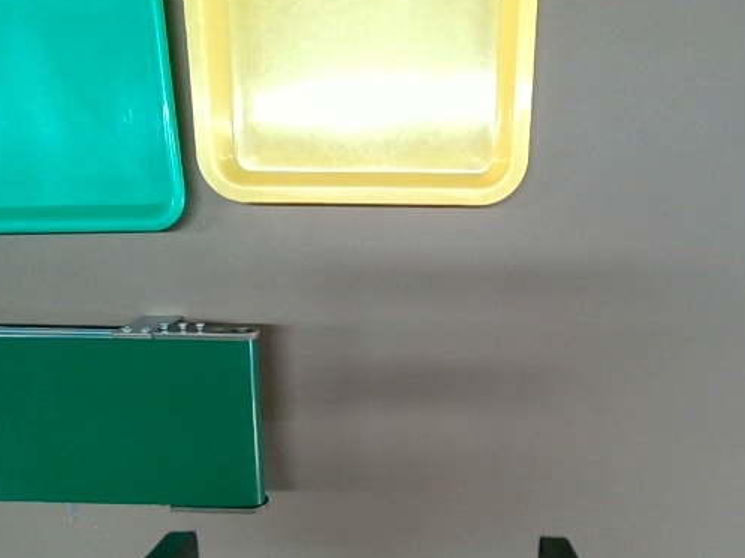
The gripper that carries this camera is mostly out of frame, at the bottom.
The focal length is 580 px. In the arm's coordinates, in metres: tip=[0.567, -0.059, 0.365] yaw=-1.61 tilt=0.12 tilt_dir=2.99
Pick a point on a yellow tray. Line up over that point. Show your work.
Yellow tray: pixel (364, 84)
Spot straight below the gripper: (401, 309)
Offset right in the image ~ -0.026 m
Offset up in the image ~ 0.188 m
Image right, in the arm's axes = (cos(yaw), sin(yaw)) = (cos(-1.61), sin(-1.61)) = (-0.039, -0.999)
Image up, in the arm's axes = (-sin(yaw), cos(yaw)) = (0.999, -0.039)
Move = offset right * image right + offset up * image up = -0.026 * (-0.039, -0.999) + 0.188 * (0.999, -0.039) = (0.189, 0.019) m
Target = tip + move = (0.567, -0.059) + (0.189, 0.019) = (0.756, -0.040) m
Distance to move = sqrt(0.189**2 + 0.019**2) = 0.190 m
Lined up already (within 0.02 m)? 0.190 >= 0.02, so no
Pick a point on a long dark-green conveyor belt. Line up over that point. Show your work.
Long dark-green conveyor belt: pixel (80, 412)
Spot straight below the gripper: (401, 309)
Offset right in the image ~ -0.264 m
Offset up in the image ~ -0.069 m
Image right, in the arm's axes = (cos(yaw), sin(yaw)) = (cos(-1.61), sin(-1.61)) = (-0.039, -0.999)
Image up, in the arm's axes = (-sin(yaw), cos(yaw)) = (0.999, -0.039)
Move = offset right * image right + offset up * image up = -0.264 * (-0.039, -0.999) + (-0.069) * (0.999, -0.039) = (-0.059, 0.266) m
Target = tip + move = (0.567, -0.059) + (-0.059, 0.266) = (0.508, 0.207) m
Distance to move = sqrt((-0.059)**2 + 0.266**2) = 0.272 m
Lined up already (within 0.02 m)? 0.272 >= 0.02, so no
